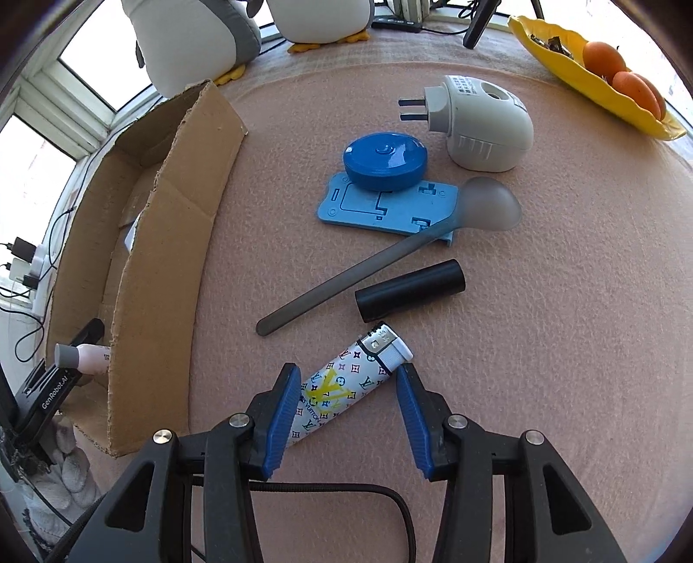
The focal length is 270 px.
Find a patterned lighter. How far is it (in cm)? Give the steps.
Pixel: (346, 388)
Edges: (324, 366), (353, 404)
Size in pixels = sqrt((353 - 324)**2 + (404 - 366)**2) = 48 px
Actual size ~ 2.3 cm
Depth = focal length * actual size / size in pixels = 270 * 2.3 / 48 = 12.9 cm
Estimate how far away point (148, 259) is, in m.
0.109
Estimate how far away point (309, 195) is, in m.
0.159
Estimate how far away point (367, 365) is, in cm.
12.0
